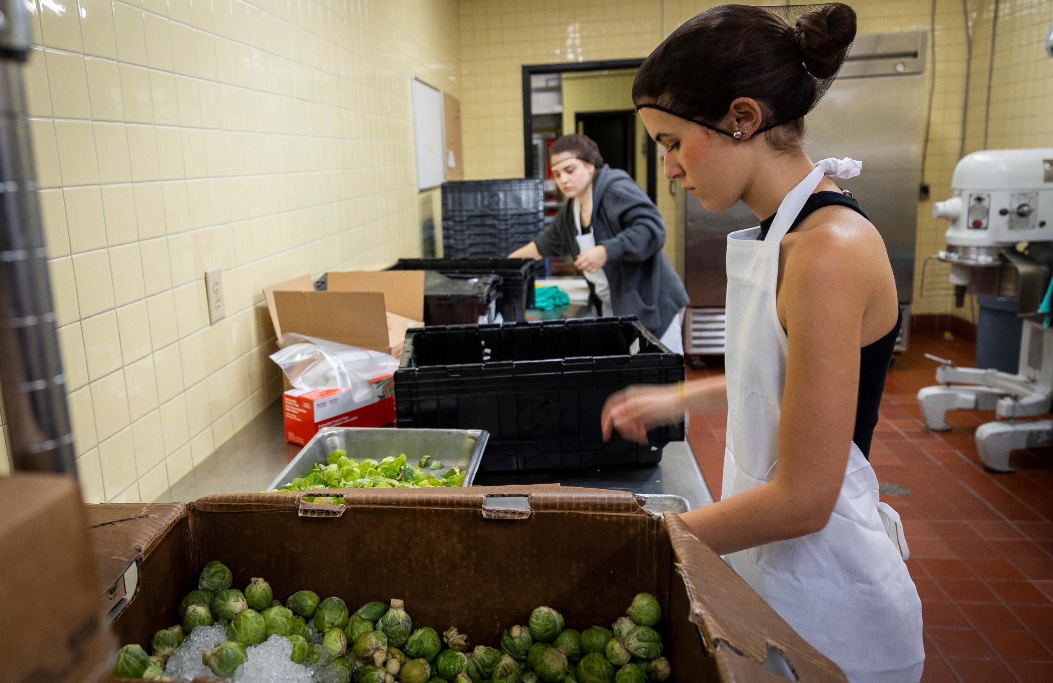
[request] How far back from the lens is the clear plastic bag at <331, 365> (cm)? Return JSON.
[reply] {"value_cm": 197.8}
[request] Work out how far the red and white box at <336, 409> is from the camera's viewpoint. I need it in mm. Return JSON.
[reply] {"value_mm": 1900}
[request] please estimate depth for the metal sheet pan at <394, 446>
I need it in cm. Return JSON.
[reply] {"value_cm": 178.2}
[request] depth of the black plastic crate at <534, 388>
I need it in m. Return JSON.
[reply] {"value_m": 1.733}
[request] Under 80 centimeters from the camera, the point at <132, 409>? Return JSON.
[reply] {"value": false}
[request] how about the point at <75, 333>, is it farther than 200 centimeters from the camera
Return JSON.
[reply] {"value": false}
